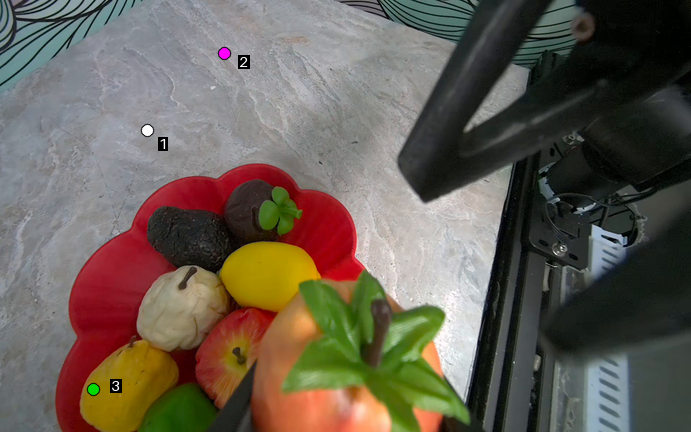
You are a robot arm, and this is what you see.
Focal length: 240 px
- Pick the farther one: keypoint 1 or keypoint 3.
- keypoint 1
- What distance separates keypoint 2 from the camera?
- about 40.7 centimeters
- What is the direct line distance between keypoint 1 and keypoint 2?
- about 18.1 centimeters
